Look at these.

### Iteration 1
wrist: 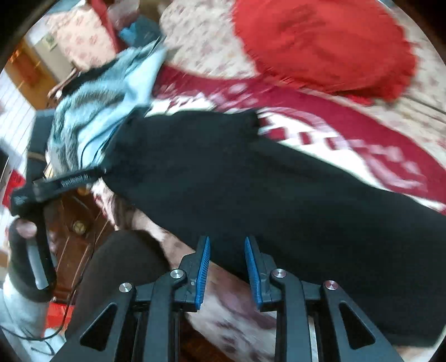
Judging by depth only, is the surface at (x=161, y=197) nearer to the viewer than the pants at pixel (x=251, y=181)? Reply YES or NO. NO
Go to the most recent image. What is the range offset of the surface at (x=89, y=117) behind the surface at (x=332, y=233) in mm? roughly 203 millimetres
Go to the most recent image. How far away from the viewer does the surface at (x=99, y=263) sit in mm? roughly 150 millimetres

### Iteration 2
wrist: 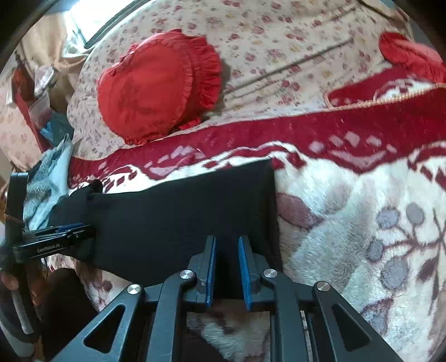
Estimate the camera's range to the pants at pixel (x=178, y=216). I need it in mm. roughly 154 millimetres
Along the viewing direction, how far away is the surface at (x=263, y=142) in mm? roughly 211 millimetres
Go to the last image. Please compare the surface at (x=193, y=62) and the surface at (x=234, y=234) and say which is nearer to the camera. the surface at (x=234, y=234)
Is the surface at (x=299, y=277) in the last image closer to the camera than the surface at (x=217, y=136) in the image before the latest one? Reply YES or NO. YES
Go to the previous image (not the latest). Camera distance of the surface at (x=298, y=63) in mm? roughly 236 millimetres
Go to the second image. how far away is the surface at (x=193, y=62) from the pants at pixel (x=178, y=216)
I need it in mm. roughly 363 millimetres
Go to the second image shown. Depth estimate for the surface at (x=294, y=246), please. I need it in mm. roughly 126 millimetres
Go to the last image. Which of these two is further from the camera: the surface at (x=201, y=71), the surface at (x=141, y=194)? the surface at (x=201, y=71)
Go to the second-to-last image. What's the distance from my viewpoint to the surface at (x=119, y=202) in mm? roughly 254 millimetres
